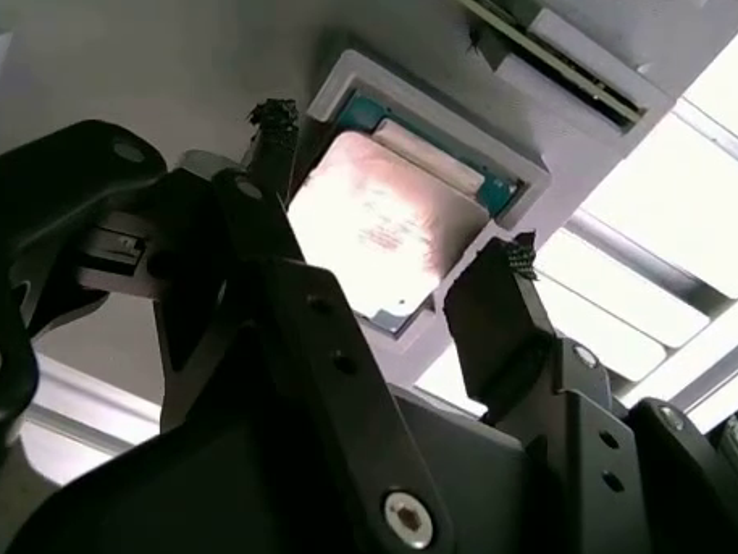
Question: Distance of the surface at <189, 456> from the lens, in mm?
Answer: 67 millimetres

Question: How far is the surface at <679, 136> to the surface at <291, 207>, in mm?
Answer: 100 millimetres

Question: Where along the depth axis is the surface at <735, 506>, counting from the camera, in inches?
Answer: 3.8 inches

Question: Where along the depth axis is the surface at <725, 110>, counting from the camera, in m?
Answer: 0.162 metres

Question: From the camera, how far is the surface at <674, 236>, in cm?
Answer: 18.3 centimetres

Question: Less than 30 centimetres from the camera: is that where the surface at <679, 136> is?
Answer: Yes

